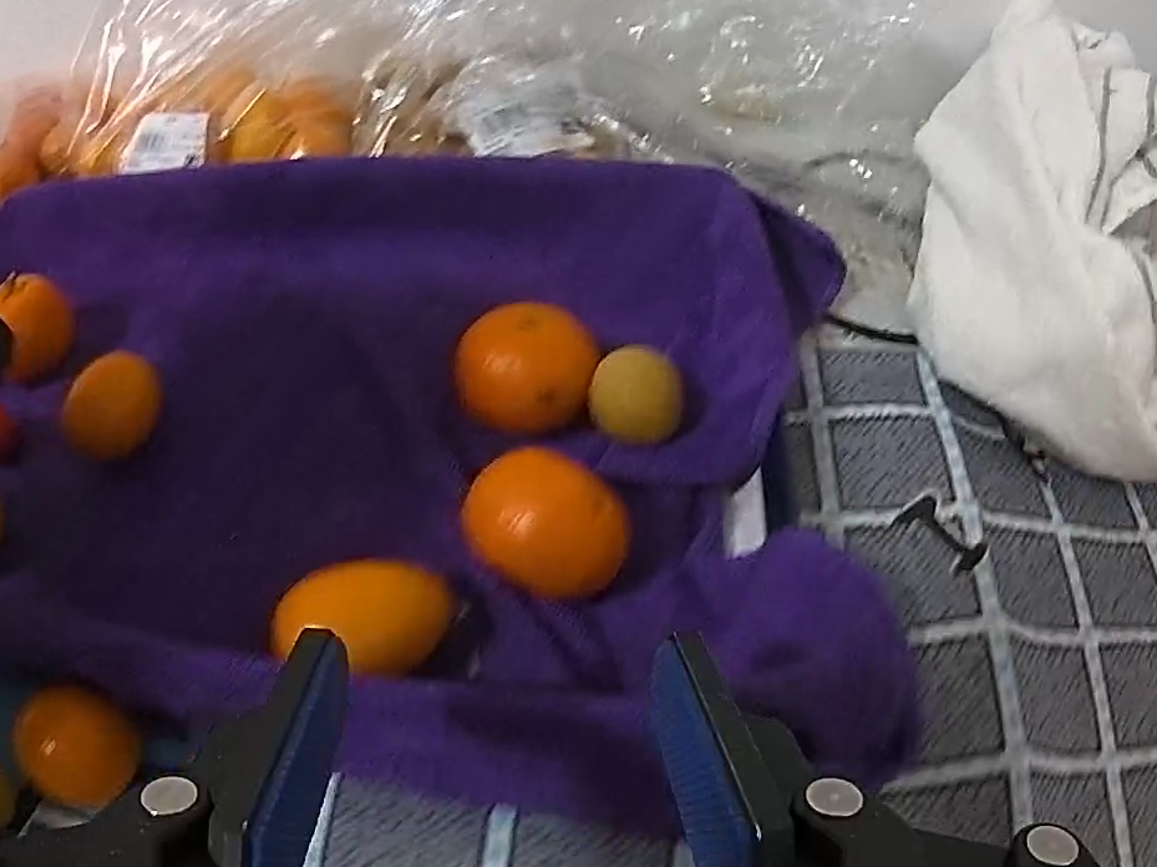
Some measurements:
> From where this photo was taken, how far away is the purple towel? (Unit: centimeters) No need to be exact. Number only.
28
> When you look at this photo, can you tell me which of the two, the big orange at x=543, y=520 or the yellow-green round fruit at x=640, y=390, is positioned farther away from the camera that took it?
yellow-green round fruit
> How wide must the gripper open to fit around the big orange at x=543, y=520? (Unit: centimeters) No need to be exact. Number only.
4
